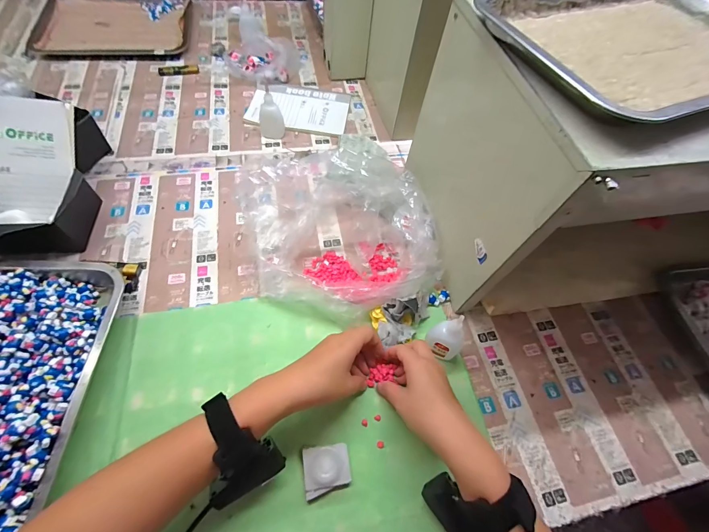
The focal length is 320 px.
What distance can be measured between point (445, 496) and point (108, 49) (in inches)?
41.87

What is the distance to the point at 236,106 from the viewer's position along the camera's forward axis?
664mm

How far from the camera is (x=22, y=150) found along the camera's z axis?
449 mm

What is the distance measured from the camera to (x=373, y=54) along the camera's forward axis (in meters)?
0.693

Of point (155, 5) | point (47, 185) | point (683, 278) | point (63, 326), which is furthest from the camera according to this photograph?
point (155, 5)

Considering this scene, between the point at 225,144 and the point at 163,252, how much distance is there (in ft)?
0.809

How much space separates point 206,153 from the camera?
59.2 cm

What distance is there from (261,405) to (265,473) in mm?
80

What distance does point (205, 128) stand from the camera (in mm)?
623

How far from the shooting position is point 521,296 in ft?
1.546

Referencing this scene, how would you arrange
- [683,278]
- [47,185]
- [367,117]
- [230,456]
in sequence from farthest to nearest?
[367,117]
[683,278]
[47,185]
[230,456]

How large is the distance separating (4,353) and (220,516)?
0.301m

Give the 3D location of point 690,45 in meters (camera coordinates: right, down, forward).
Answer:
(0.357, -0.234, 0.341)

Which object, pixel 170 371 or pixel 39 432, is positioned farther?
pixel 170 371

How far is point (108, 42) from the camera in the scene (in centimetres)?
74.6

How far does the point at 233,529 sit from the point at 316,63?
86.3 centimetres

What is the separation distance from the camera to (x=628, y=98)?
10.84 inches

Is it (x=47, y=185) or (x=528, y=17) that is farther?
(x=47, y=185)

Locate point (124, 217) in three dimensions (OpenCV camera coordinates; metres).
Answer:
(-0.367, -0.077, 0.512)

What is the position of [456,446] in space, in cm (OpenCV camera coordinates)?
(9.5, 16.8, 29.9)

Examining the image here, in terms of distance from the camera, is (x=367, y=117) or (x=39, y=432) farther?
(x=367, y=117)

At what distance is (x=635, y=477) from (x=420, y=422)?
289mm

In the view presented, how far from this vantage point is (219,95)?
0.677 meters
